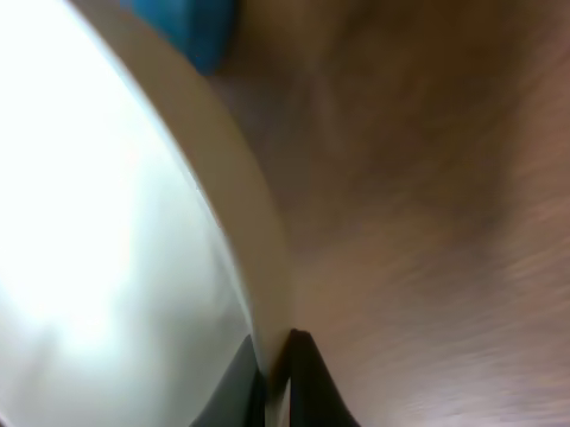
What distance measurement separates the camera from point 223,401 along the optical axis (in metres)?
0.06

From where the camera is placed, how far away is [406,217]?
7.68 inches

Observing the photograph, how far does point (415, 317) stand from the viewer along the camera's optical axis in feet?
0.69

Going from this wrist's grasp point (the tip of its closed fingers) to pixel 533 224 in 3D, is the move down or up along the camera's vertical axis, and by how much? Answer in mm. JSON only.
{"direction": "up", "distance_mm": 30}

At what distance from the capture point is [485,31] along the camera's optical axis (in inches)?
5.64

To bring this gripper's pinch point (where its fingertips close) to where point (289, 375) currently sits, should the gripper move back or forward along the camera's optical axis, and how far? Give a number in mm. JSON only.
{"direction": "back", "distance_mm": 21}

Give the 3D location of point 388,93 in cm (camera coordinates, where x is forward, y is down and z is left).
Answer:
(18.3, -5.7, -4.9)

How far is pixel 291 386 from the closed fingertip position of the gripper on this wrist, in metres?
0.03

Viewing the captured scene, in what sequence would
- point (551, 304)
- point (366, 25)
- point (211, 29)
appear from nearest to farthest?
point (551, 304)
point (366, 25)
point (211, 29)

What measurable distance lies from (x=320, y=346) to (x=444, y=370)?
0.11 metres

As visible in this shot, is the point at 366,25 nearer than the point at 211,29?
Yes

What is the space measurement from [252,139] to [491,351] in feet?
0.65

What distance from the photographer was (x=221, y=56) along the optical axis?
285mm

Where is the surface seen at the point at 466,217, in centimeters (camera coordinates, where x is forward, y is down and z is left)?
(17.0, 0.2, -7.9)

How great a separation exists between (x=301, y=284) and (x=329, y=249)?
1.99 inches

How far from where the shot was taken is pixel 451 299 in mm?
188

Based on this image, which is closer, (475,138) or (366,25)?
(475,138)

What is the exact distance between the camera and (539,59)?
133 mm

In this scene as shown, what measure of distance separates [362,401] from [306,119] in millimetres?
195

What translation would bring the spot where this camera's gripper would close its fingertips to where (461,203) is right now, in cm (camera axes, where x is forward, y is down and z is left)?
(7.5, -3.9, -8.1)

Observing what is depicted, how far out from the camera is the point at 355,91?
0.648 feet

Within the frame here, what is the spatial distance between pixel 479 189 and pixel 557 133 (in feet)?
0.11

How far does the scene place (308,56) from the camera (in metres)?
0.22

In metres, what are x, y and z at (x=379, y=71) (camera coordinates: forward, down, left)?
(0.183, -0.067, -0.045)

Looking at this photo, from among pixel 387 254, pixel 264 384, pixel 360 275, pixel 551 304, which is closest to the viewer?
pixel 264 384

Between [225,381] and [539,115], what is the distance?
0.14 metres

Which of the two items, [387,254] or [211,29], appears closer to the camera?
[387,254]
